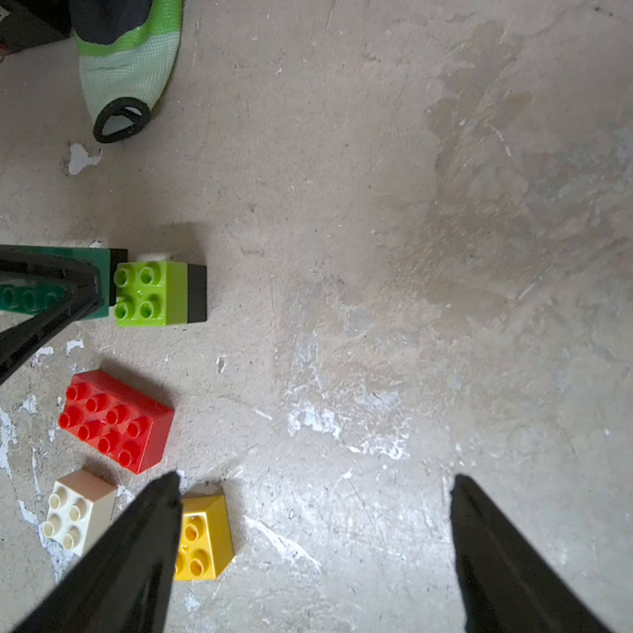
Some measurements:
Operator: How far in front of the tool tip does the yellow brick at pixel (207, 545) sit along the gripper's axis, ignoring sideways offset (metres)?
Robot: Estimated 0.068 m.
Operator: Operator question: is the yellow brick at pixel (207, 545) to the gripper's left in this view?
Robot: yes
